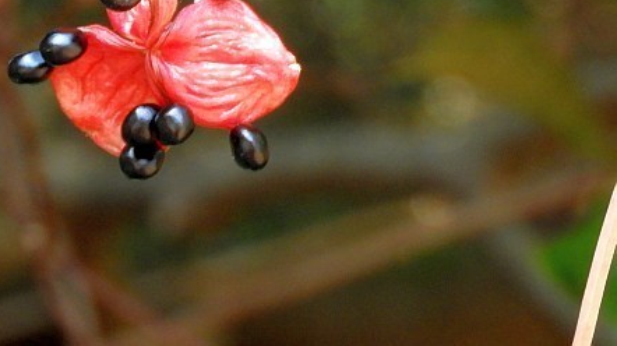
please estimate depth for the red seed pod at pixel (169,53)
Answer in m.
0.24 m

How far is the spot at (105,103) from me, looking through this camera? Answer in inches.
10 in

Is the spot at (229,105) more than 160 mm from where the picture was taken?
Yes

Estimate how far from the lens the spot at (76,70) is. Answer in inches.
10 in

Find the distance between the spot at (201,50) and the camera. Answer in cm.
24 cm

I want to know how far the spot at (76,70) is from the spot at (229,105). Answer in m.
0.02 m

